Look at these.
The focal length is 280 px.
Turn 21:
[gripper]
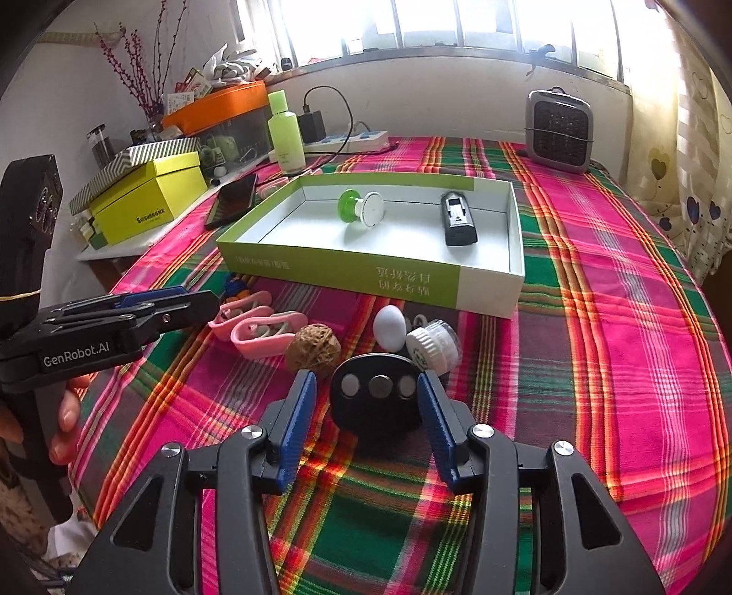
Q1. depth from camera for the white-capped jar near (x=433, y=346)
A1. It's about 5.0 inches away.

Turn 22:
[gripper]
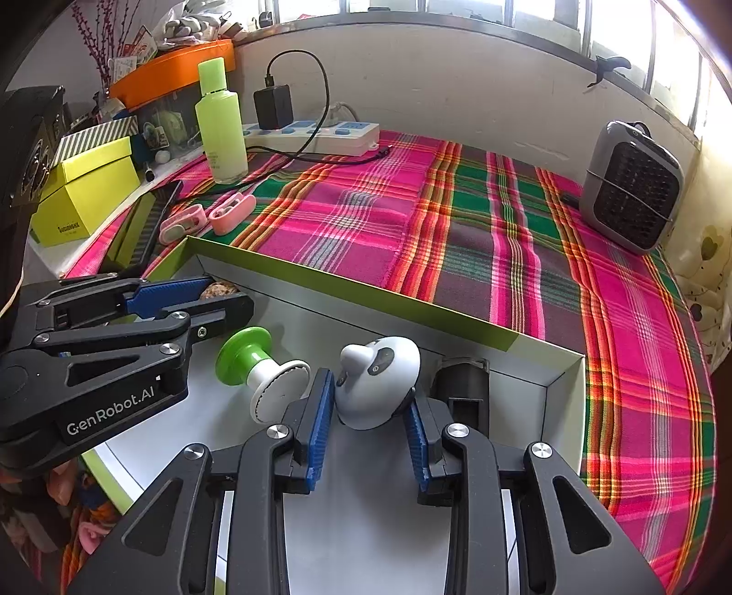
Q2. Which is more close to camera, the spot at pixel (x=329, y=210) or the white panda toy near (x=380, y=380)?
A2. Pretty sure it's the white panda toy near (x=380, y=380).

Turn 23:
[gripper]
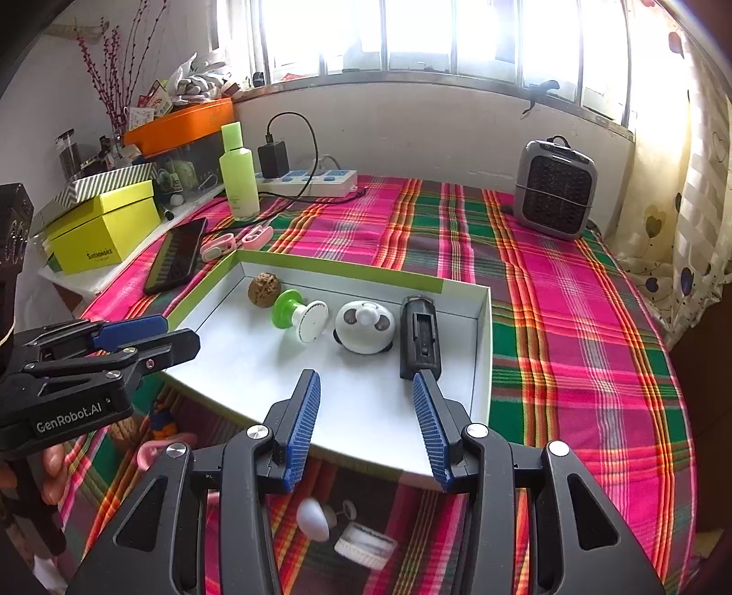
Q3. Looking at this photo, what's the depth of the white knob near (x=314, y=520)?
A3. The camera is 4.2 inches from the white knob near (x=314, y=520).

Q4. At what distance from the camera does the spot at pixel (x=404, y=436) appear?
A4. 6.2 inches or so.

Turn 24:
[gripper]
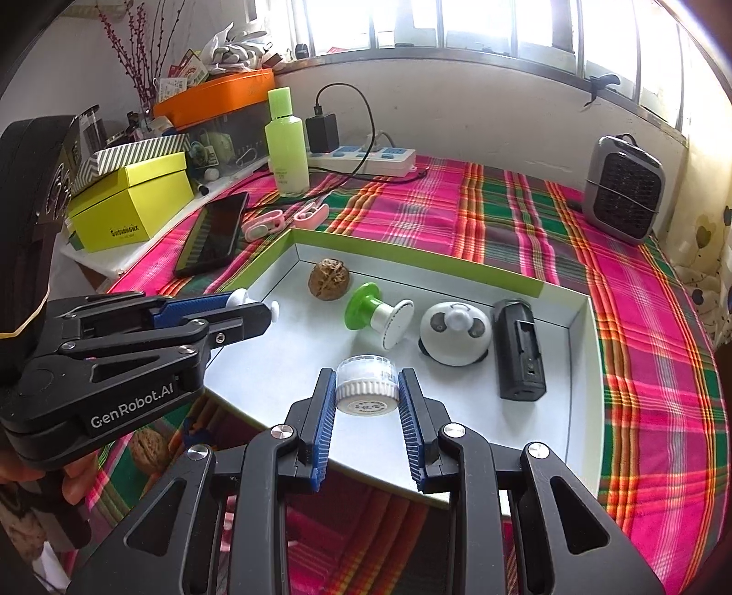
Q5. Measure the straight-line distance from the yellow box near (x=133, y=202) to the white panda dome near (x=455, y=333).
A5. The distance is about 17.8 inches.

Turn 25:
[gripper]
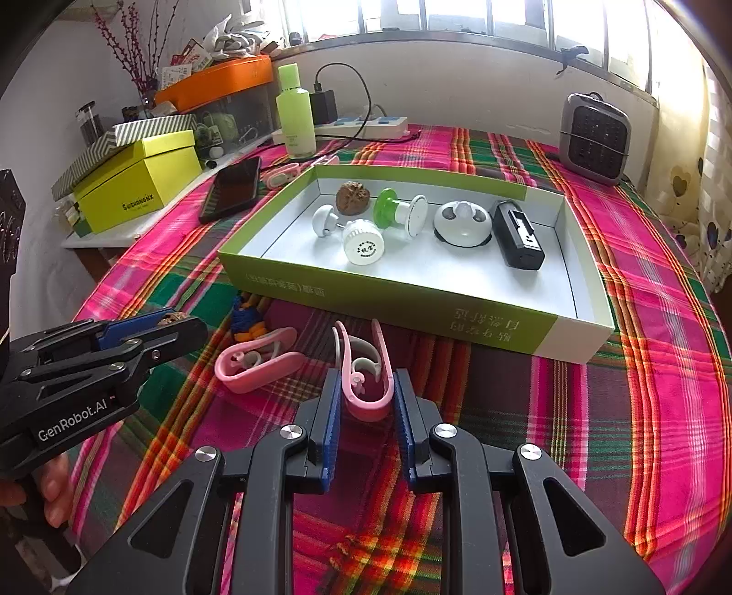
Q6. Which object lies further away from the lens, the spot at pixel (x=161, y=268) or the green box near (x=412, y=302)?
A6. I'd go with the spot at pixel (x=161, y=268).

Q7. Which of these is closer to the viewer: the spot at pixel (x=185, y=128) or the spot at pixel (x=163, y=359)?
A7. The spot at pixel (x=163, y=359) is nearer the lens.

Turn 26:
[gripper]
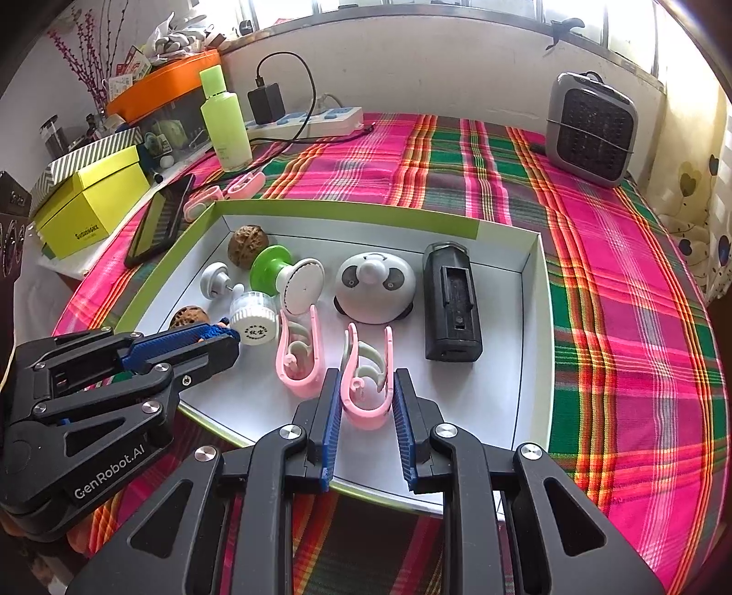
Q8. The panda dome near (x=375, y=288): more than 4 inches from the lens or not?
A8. yes

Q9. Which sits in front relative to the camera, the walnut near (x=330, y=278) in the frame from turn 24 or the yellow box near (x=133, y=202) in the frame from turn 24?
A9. The walnut, it seems.

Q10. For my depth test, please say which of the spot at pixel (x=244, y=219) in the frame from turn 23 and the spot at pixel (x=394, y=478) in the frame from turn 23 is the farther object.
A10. I think the spot at pixel (x=244, y=219) in the frame from turn 23.

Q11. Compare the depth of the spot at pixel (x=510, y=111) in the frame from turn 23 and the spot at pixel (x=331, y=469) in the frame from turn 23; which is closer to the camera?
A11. The spot at pixel (x=331, y=469) in the frame from turn 23 is closest.

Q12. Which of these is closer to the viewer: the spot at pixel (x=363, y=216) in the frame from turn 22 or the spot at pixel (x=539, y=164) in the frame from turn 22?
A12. the spot at pixel (x=363, y=216) in the frame from turn 22

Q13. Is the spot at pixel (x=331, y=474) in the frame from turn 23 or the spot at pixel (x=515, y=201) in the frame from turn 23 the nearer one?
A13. The spot at pixel (x=331, y=474) in the frame from turn 23 is in front.

